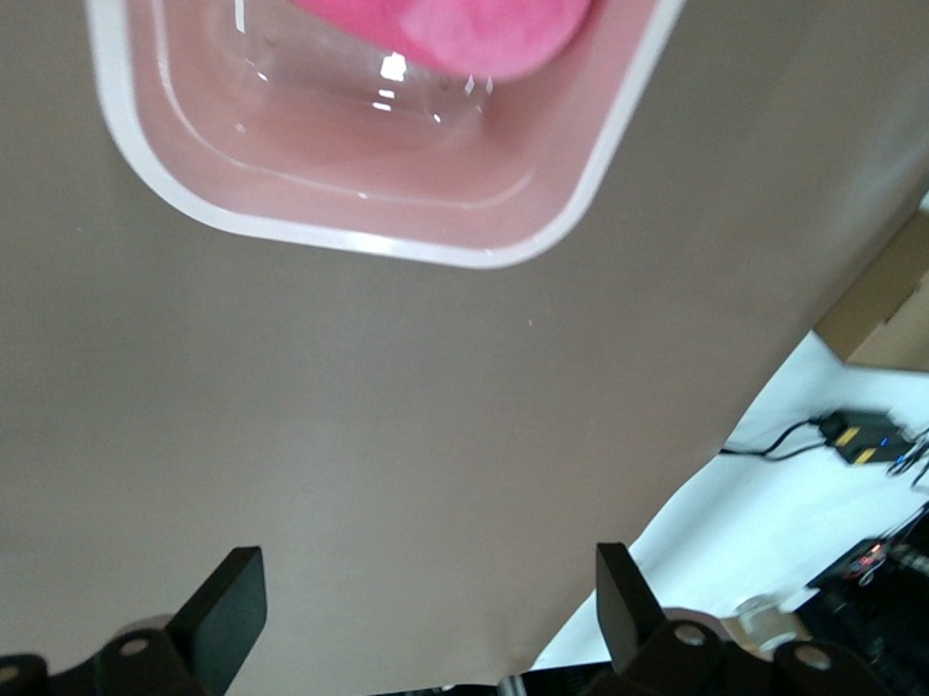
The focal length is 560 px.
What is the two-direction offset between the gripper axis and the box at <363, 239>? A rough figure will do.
4 centimeters left; 10 centimeters up.

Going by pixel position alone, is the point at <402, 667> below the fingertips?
Yes.

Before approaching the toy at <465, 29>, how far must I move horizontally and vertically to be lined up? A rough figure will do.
1 centimeter right; 22 centimeters up.

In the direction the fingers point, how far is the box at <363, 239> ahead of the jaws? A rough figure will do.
About 14 centimeters.

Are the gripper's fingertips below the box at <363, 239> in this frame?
Yes.

